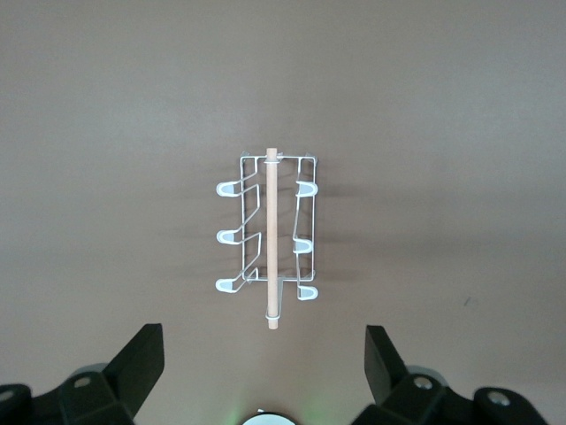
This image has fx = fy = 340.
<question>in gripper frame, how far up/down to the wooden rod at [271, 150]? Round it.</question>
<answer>Up: 5 in.</answer>
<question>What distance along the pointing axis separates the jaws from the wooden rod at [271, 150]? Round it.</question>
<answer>Approximately 11 in.</answer>
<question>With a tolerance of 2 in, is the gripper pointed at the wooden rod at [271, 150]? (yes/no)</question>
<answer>No.</answer>
